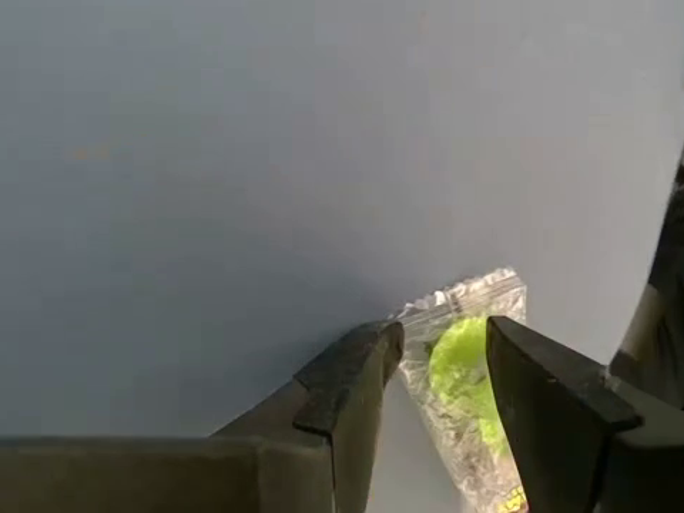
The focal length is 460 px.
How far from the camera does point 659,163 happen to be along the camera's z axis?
14.4 centimetres

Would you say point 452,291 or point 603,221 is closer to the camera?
point 452,291

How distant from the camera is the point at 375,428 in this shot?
93 millimetres

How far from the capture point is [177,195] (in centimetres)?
7.5

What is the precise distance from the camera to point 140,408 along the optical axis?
8.1cm

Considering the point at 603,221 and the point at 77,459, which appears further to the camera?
the point at 603,221

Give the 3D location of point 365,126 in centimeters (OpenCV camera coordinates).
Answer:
(0.5, -2.5, 8.7)

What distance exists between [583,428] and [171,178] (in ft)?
0.230

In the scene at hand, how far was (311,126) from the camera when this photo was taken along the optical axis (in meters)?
0.082

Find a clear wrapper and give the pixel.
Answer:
[468, 374]

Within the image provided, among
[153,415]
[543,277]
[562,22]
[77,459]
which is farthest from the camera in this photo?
[543,277]

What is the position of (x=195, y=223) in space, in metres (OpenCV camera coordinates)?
(-0.023, -0.005, 0.077)

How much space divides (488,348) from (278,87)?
0.233 ft

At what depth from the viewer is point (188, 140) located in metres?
0.074

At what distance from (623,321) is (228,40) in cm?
15.8

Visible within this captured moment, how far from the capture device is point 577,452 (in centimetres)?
6.1

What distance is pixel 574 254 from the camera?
0.133m
